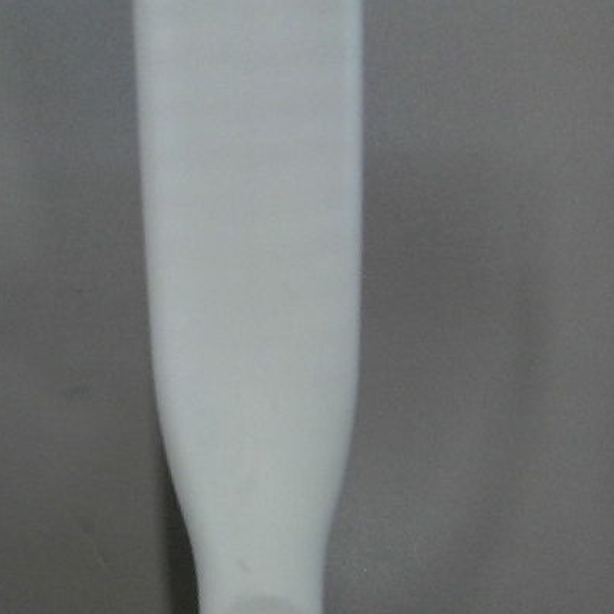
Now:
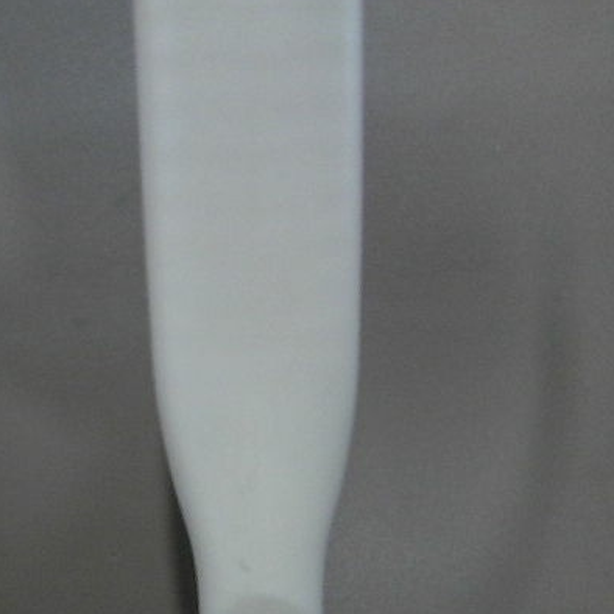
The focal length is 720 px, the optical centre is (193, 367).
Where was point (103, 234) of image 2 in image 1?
hidden
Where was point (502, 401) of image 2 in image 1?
[577, 428]
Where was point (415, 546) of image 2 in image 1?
[491, 561]
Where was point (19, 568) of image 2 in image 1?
[121, 570]
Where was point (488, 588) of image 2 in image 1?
[559, 602]
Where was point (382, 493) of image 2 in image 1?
[462, 511]
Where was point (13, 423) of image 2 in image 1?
[120, 437]
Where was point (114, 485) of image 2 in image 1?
hidden
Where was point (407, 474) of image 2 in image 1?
[486, 494]
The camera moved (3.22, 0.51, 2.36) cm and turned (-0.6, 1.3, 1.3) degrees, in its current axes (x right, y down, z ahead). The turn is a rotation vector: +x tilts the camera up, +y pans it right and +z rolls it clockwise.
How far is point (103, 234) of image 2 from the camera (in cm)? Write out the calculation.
Same point in image 1: hidden, so can't triangulate
Depth by eye ≈ 26.7 cm
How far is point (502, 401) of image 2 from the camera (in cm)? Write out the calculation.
Same point in image 1: (577, 428)
Lens distortion: small
Without the rotation = (577, 428) rotated by (0.6, -1.3, -1.3) degrees = (557, 411)
Disparity in x = 557 − 502 = 55 px
Pixels from centre = 557 − 193 = 364 px
Depth = (focal length × move right − pixels from centre × move ahead) / disparity = (720 × 3.22 − 364 × 2.36) / 55 = (2318.4 − 859.04) / 55 = 1459.36 / 55 = 26.5 cm
